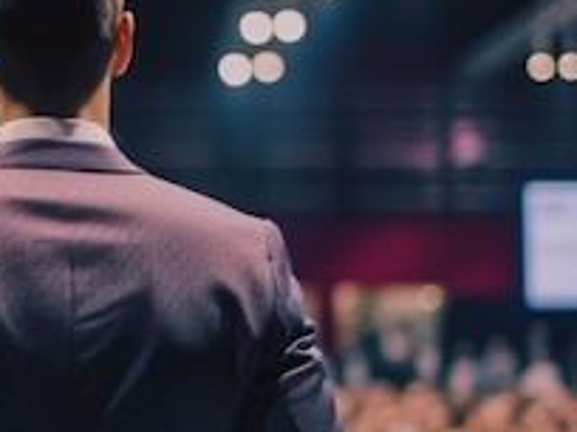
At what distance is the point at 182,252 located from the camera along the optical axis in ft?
4.29

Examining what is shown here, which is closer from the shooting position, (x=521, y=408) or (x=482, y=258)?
(x=521, y=408)

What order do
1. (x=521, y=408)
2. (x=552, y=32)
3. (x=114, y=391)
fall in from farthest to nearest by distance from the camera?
(x=552, y=32)
(x=521, y=408)
(x=114, y=391)

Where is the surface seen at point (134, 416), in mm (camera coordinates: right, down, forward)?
(-127, 167, 1273)

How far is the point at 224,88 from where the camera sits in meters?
18.2

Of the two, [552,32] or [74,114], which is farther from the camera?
[552,32]

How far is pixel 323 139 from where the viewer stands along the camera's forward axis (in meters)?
18.5

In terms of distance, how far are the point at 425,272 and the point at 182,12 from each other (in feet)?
13.7

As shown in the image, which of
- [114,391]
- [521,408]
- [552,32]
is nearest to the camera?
[114,391]

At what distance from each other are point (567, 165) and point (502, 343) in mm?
3162

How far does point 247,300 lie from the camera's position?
1.31 metres

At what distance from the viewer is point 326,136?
18.5 m

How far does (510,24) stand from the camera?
57.4 feet

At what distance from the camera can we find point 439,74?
18.7m

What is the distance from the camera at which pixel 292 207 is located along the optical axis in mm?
18393

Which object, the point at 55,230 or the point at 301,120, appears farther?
the point at 301,120

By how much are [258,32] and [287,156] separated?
2495 millimetres

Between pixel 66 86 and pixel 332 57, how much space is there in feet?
56.5

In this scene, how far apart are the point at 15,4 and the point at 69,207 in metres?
0.19

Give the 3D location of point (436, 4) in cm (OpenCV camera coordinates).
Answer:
(172, -250, 1865)

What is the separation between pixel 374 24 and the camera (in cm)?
1859

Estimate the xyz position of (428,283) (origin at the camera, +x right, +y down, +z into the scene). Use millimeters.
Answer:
(1538, 760, 17629)

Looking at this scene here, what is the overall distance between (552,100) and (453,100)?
44.1 inches
